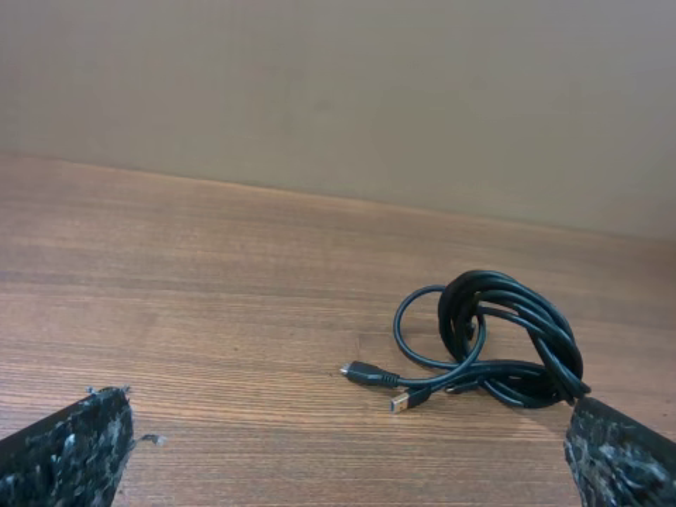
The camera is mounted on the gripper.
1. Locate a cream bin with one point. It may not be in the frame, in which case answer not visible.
not visible
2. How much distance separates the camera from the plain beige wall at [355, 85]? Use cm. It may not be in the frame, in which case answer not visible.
approx. 55.7 centimeters
